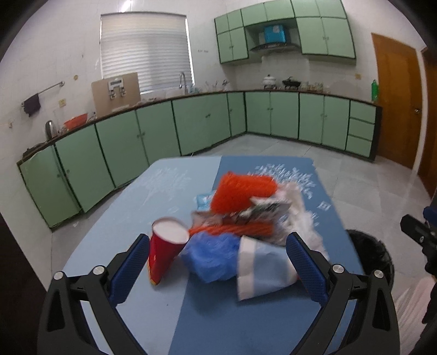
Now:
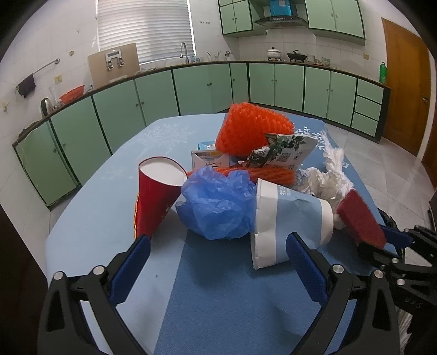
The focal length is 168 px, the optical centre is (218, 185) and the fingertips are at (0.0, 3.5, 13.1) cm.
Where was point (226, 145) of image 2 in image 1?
[218, 209]
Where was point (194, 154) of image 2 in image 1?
[194, 213]
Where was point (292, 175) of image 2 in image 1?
[270, 229]
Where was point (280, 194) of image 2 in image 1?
[257, 249]
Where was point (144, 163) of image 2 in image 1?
[155, 223]
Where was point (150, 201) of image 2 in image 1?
[161, 255]
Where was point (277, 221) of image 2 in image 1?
[255, 267]
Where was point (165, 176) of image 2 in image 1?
[172, 236]
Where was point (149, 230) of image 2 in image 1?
[160, 274]
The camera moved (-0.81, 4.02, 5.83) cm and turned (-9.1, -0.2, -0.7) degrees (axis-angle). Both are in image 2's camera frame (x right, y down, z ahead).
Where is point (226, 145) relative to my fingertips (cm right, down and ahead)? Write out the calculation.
Same point in image 1: (218, 209)
Lens distortion: small
Without the rotation = (218, 209) rotated by (9.1, 0.2, 0.7) degrees = (218, 182)
Parallax in y = 182 - 145 = 37 px
Pixels from centre = 182 - 185 = -3 px
Depth = (focal length * move down - pixels from centre * move ahead) / parallax = (168 * 4.02 - (-3) * 5.83) / 37 = (675.36 - (-17.49)) / 37 = 692.85 / 37 = 18.7 cm
Right of the camera = (x - centre x) * depth / focal length = (226 - 218) * 18.7 / 168 = 0.9 cm
Down from the camera = (y - centre y) * depth / focal length = (145 - 185) * 18.7 / 168 = -4.5 cm
Offset = (right, down, depth) - fingertips = (0.9, -4.5, 18.7) - (0.0, 3.5, 13.1) = (0.9, -8.0, 5.6) cm
Between the fingers? no
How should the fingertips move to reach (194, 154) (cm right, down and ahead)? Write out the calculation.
Same point in image 1: (194, 213)
Lens distortion: small
Without the rotation = (194, 213) rotated by (9.1, 0.2, 0.7) degrees = (195, 186)
Parallax in y = 186 - 154 = 32 px
Pixels from centre = 186 - 185 = 1 px
Depth = (focal length * move down - pixels from centre * move ahead) / parallax = (168 * 4.02 - 1 * 5.83) / 32 = (675.36 - 5.83) / 32 = 669.53 / 32 = 20.9 cm
Right of the camera ~ -3.1 cm
Down from the camera ~ -4.0 cm
Offset = (right, down, depth) - fingertips = (-3.1, -4.0, 20.9) - (0.0, 3.5, 13.1) = (-3.1, -7.5, 7.8) cm
Between the fingers? no
